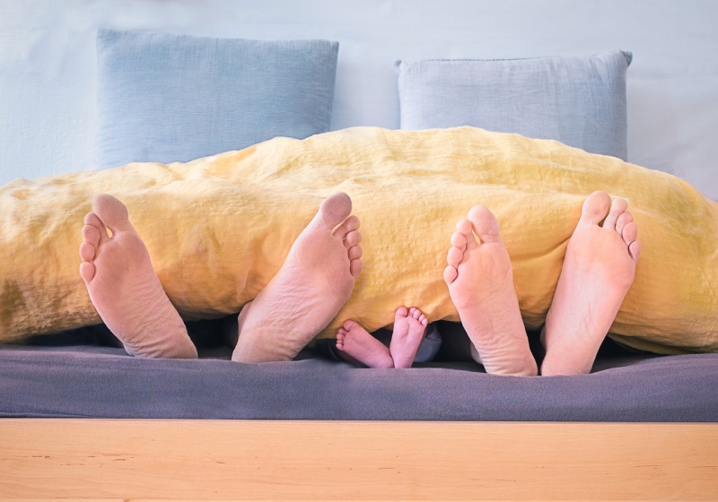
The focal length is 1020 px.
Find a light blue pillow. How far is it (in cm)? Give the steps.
Pixel: (206, 94)
Endpoints: (99, 103), (332, 83)
Size in the image = √((332 - 99)² + (103 - 83)²) = 234 px
True size ≈ 58.0 cm
Depth = focal length · true size / size in the image = 1020 · 58.0 / 234 = 252.8 cm
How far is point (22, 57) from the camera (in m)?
2.794
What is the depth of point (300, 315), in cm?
164.3
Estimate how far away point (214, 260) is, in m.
1.673
